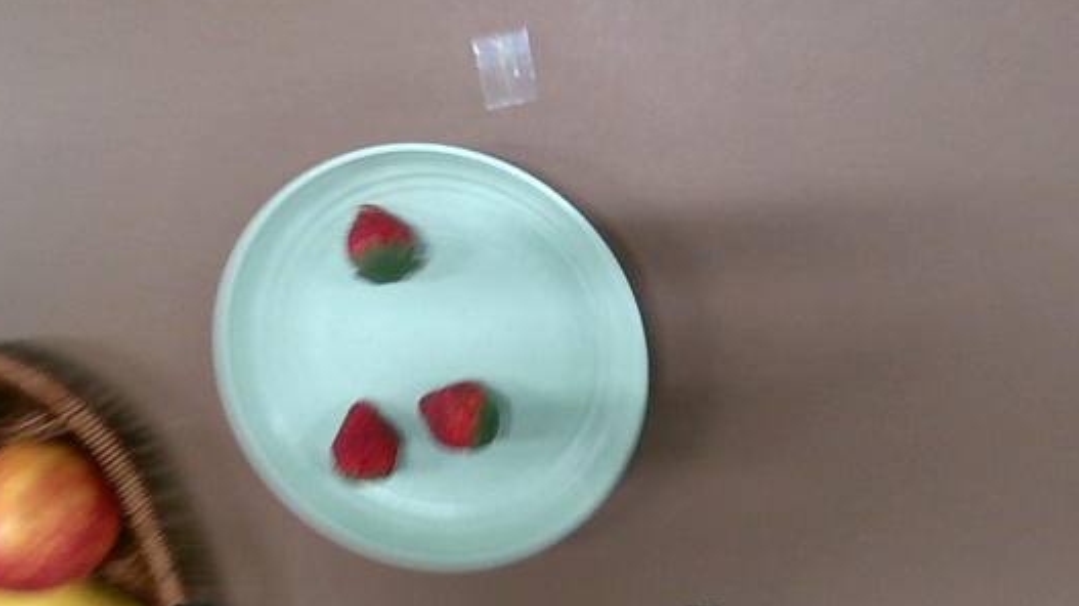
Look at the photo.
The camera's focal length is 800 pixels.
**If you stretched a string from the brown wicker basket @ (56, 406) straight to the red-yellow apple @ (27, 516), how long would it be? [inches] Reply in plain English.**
Taking depth into account, the brown wicker basket @ (56, 406) and the red-yellow apple @ (27, 516) are 2.1 in apart.

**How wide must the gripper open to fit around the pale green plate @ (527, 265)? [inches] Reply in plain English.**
The width across the pale green plate @ (527, 265) works out to 7.9 in.

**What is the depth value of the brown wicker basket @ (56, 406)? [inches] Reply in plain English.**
The distance between the camera and the brown wicker basket @ (56, 406) comes out to 15.1 in.

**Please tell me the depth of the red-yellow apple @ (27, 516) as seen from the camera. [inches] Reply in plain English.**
The red-yellow apple @ (27, 516) is at a depth of 14.2 in.

